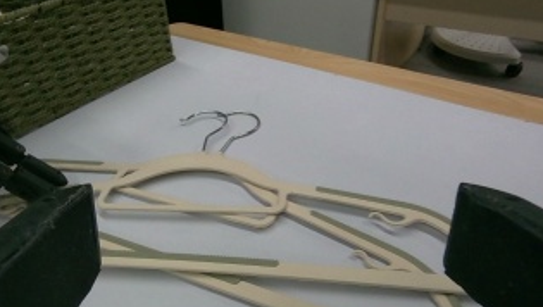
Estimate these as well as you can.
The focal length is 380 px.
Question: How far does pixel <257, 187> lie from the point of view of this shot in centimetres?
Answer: 31.1 cm.

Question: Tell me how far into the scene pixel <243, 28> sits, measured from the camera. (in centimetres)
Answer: 173.6 cm.

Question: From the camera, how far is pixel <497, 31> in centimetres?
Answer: 131.4 cm.

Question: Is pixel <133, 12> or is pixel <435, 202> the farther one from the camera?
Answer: Pixel <133, 12>.

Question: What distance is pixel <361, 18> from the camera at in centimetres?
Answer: 148.3 cm.

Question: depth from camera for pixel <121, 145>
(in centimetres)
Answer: 37.1 cm.

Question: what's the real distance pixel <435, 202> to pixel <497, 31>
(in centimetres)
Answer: 126.5 cm.

